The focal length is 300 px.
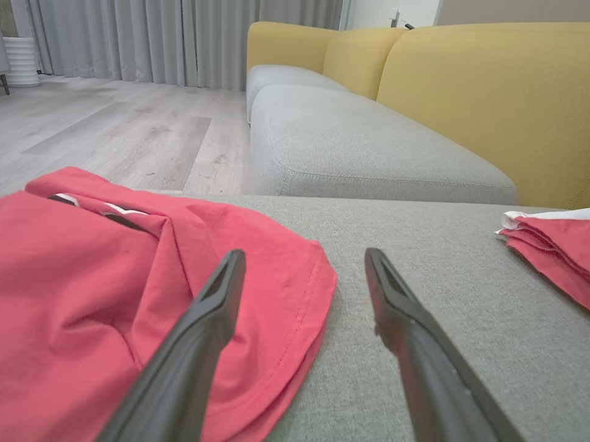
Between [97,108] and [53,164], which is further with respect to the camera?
[97,108]

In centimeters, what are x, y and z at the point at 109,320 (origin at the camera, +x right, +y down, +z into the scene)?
(-9.2, 4.9, 14.7)

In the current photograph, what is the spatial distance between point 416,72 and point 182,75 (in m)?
2.709

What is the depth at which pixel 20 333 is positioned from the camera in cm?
12.6

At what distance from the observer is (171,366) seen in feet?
0.198

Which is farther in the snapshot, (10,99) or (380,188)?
(10,99)

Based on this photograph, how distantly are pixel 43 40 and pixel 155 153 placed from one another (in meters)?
2.531

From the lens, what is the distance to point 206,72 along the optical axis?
3.159 m

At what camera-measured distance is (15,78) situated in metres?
2.241

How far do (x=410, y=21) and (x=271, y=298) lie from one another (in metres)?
2.132

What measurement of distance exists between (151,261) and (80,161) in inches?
55.03

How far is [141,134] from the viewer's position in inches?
65.22

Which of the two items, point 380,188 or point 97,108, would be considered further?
point 97,108

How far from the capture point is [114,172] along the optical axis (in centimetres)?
121.1

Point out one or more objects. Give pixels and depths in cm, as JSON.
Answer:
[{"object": "crumpled red garment", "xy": [63, 275], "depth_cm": 14.7}]

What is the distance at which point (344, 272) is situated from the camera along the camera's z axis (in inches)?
8.78

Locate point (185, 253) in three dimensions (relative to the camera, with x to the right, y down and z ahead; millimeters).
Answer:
(-61, 19, 169)

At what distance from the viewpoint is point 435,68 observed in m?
1.051
